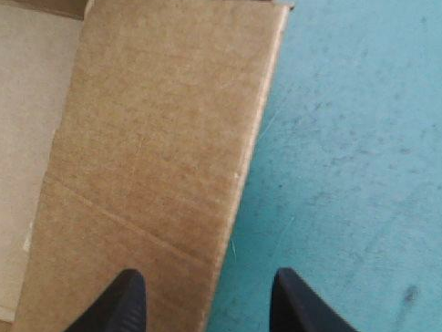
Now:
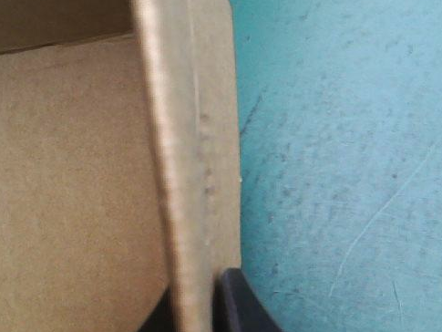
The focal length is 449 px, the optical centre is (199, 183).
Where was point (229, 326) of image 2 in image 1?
on the gripper
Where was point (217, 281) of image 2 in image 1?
on the gripper
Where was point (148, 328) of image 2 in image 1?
on the gripper
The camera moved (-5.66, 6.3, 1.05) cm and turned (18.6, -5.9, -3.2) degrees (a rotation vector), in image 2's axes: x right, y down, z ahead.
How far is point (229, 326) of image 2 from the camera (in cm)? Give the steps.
Same point in image 1: it moves with the camera, so can't triangulate
Depth by eye ≈ 8.9 cm
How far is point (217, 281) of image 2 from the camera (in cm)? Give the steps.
Same point in image 1: it moves with the camera, so can't triangulate
Depth by eye ≈ 10.9 cm
